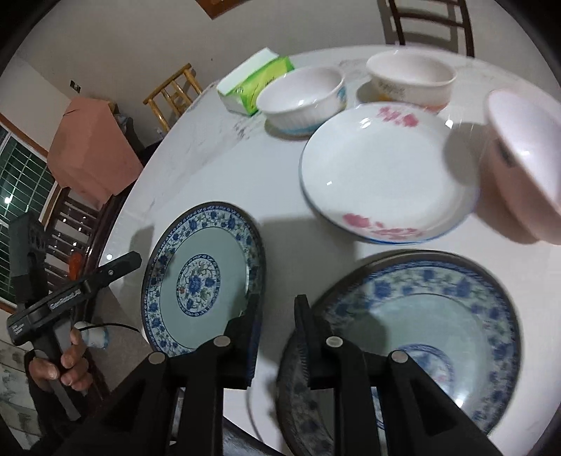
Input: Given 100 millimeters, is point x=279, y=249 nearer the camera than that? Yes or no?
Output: no
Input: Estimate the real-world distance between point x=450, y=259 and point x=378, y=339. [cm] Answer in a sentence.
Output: The distance separating point x=450, y=259 and point x=378, y=339 is roughly 7.4 centimeters.
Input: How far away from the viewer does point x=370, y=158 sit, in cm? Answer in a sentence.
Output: In camera coordinates, point x=370, y=158 has a depth of 19.4 centimeters.
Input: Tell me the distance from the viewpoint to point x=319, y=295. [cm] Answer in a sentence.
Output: Measured from the camera, point x=319, y=295 is 16.8 centimeters away.
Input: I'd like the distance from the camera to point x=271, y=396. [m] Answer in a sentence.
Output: Measured from the camera, point x=271, y=396 is 0.149 meters away.
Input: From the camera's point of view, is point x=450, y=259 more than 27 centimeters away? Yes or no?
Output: no
